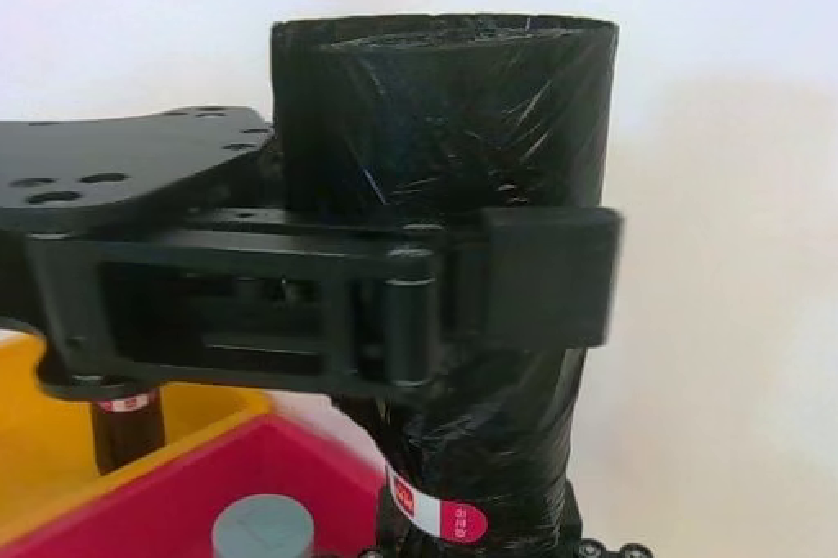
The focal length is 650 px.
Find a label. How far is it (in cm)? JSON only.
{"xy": [452, 517], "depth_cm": 13.1}
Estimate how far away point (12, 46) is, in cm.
49.2
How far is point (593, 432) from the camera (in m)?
0.30
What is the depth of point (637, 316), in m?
0.27
